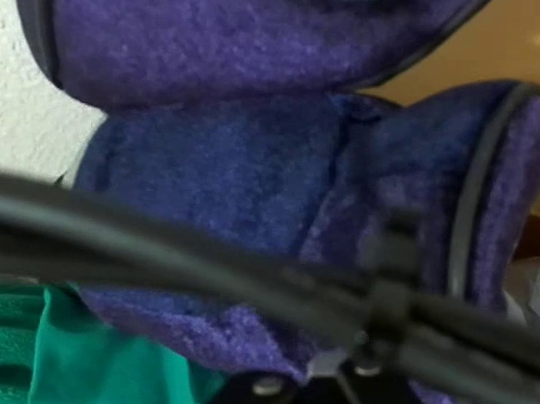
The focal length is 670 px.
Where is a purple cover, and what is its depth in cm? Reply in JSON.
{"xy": [160, 22], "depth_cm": 17.0}
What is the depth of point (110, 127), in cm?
21.0
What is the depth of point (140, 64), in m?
0.18
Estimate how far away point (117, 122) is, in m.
0.21
